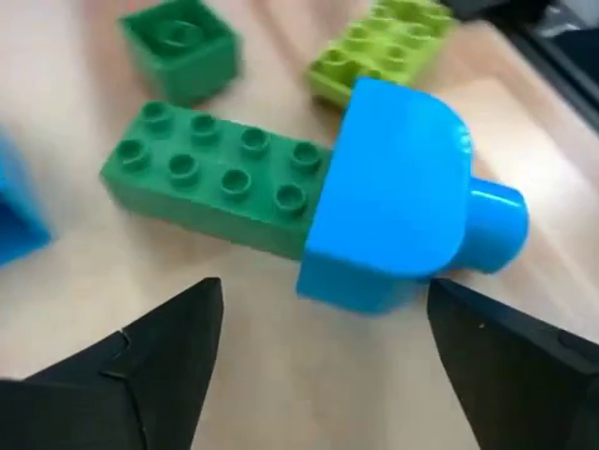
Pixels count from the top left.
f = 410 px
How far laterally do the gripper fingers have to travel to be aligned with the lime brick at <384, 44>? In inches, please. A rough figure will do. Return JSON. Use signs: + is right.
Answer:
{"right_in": 1}
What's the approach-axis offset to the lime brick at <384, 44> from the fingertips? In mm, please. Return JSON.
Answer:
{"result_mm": 68}
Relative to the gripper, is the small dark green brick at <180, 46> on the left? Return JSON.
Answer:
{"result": true}
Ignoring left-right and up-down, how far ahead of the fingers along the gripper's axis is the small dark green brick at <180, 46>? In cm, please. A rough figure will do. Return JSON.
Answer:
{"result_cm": 6}
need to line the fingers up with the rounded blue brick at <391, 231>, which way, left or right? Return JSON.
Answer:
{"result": "right"}
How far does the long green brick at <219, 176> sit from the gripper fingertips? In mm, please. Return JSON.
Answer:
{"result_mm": 47}
